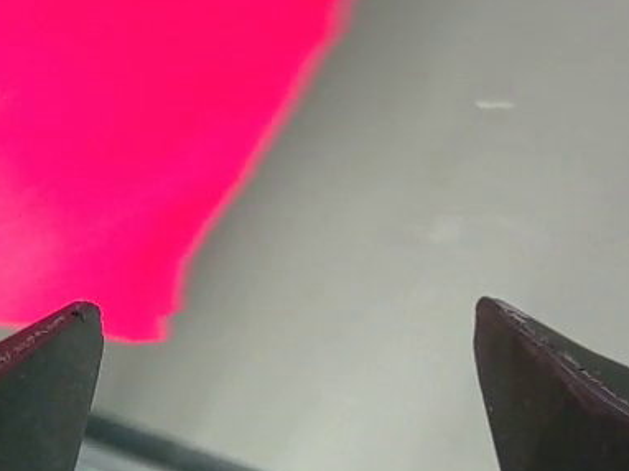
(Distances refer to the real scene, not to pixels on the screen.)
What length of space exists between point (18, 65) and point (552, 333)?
22.2 cm

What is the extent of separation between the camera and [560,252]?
313 millimetres

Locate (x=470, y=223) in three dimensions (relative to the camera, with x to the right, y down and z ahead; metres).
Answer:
(0.072, -0.006, 0.302)

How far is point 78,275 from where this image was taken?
0.290m

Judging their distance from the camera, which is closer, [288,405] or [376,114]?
[376,114]

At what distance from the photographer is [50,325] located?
12.3 centimetres

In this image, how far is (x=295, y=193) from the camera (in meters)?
0.288

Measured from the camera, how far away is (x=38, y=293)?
0.291 metres

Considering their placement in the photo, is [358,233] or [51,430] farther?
[358,233]

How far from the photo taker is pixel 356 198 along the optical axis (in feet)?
0.956

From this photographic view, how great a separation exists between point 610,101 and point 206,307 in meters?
0.204

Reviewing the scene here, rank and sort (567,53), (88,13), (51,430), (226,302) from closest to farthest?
(51,430) → (88,13) → (567,53) → (226,302)

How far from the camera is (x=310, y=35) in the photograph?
0.851 feet

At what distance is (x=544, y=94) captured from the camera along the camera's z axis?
28.0 centimetres

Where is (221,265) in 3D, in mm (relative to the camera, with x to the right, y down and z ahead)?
(-44, 14, 299)

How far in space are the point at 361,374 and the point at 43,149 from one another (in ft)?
0.616

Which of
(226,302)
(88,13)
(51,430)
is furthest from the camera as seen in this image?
(226,302)

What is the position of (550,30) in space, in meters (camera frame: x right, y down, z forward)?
(0.097, -0.085, 0.269)

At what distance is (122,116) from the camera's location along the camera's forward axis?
26.3cm

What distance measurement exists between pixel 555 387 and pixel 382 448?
0.267m

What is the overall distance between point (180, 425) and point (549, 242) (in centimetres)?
20.8

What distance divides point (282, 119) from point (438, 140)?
0.069 metres

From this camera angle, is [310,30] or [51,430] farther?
[310,30]
